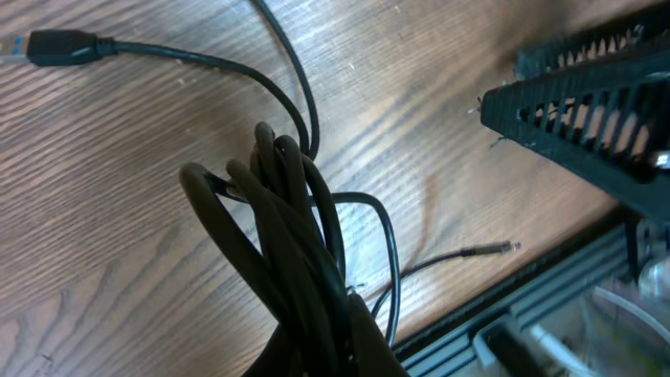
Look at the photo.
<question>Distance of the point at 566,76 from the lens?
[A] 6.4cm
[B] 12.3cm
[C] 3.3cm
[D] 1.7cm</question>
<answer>B</answer>
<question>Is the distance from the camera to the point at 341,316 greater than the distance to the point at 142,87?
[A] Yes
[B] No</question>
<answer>B</answer>
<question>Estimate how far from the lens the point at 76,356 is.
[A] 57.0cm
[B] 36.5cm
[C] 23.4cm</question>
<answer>C</answer>
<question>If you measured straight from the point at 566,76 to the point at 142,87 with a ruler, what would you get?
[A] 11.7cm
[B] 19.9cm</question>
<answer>B</answer>
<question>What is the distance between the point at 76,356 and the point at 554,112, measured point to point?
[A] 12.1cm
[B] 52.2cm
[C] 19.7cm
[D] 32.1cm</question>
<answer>D</answer>
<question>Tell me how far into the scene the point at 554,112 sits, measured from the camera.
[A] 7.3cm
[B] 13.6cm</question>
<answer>B</answer>
